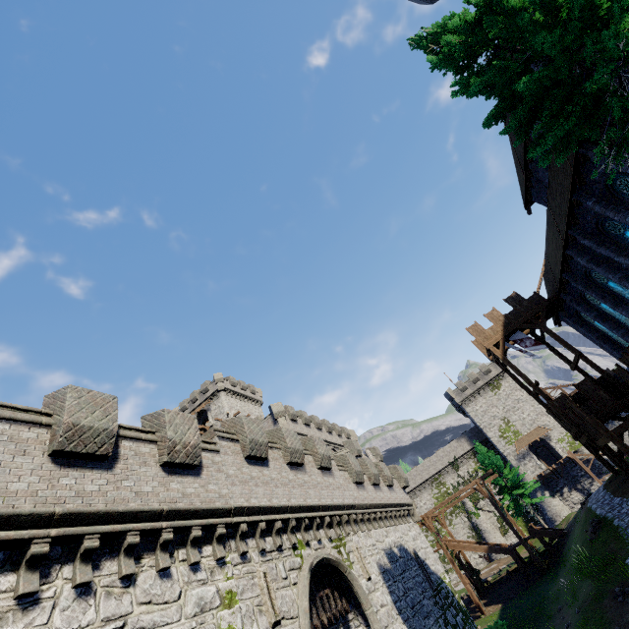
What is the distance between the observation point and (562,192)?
1795 cm

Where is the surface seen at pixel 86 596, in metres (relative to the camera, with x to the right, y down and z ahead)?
(-4.85, 6.00, 6.70)

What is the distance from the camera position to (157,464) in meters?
9.62

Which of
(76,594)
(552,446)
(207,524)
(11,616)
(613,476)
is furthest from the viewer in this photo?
(552,446)

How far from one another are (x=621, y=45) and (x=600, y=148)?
7.57 ft

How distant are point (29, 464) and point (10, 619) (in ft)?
8.83

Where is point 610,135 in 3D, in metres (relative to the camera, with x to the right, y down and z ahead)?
(8.35, -5.06, 8.87)

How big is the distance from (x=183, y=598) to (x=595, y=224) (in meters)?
24.3

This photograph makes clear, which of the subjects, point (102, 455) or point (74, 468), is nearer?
point (74, 468)

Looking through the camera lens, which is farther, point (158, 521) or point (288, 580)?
point (288, 580)

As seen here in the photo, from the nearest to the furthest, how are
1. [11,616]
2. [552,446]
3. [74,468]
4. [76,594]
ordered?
[11,616], [76,594], [74,468], [552,446]

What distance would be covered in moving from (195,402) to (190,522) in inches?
1823

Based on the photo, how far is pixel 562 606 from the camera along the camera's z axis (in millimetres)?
16094

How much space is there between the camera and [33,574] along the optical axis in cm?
619

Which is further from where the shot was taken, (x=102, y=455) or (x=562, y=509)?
(x=562, y=509)

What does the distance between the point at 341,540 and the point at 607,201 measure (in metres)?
21.4

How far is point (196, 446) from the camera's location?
10703 millimetres

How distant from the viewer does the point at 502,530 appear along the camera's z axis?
48062 millimetres

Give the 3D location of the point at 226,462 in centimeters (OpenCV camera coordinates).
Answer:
(-337, 566, 1204)

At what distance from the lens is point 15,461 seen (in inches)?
270

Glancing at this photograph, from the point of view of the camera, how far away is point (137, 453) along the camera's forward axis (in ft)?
30.6

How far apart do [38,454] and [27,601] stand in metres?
2.74

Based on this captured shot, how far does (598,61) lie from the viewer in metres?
8.52
